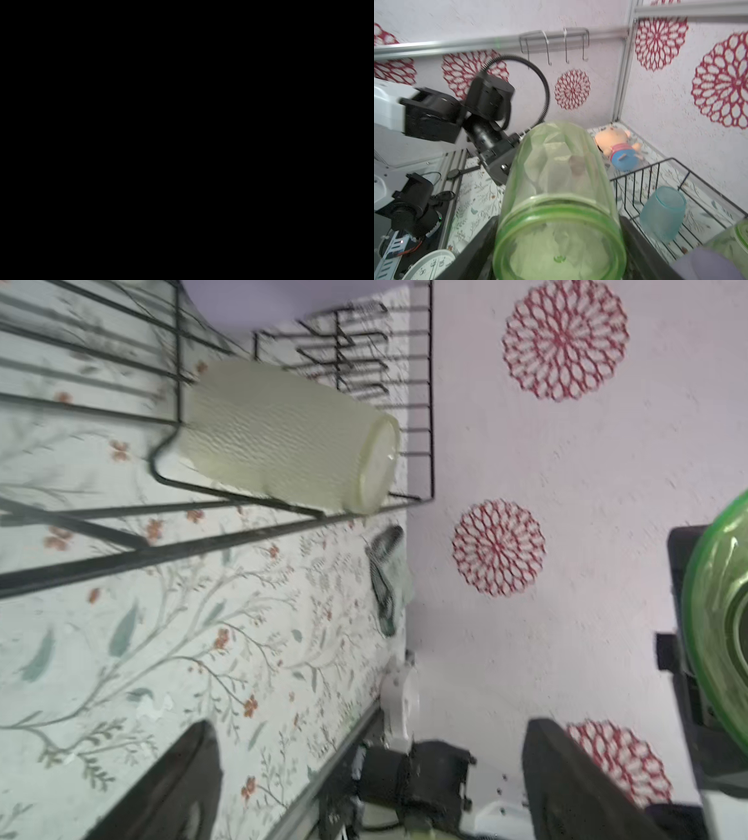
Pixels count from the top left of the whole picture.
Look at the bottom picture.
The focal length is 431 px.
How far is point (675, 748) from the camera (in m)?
0.725
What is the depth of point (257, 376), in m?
0.258
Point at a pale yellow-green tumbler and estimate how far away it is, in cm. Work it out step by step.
Position in the image: (286, 441)
Endpoints: (272, 499), (304, 377)
Size in pixels = sqrt((304 - 272)^2 + (499 - 377)^2) = 126 px
Real size: about 7.0 cm
Distance from the camera = focal length * real size / size in pixels = 431 * 7.0 / 126 = 23.9 cm
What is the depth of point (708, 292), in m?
0.699
